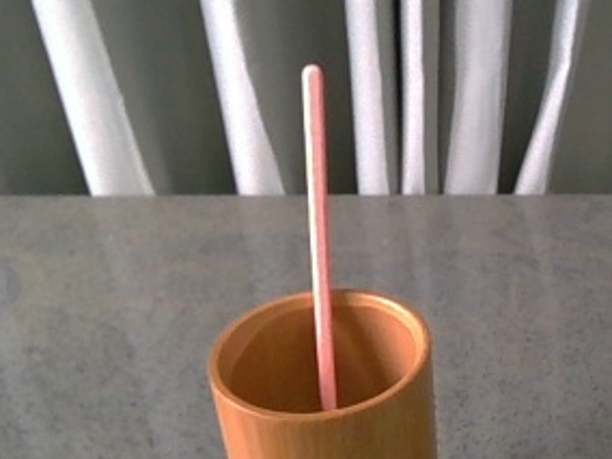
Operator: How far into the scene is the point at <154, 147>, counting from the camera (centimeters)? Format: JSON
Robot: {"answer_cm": 75.0}
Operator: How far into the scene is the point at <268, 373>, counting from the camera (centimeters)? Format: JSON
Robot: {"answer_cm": 34.4}
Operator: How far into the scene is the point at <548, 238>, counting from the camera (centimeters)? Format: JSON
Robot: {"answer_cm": 62.7}
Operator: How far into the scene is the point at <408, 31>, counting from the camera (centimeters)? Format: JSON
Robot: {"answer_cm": 64.5}
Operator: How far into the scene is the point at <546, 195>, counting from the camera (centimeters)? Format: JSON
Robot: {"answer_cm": 68.8}
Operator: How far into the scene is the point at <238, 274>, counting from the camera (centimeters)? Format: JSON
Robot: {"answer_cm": 62.7}
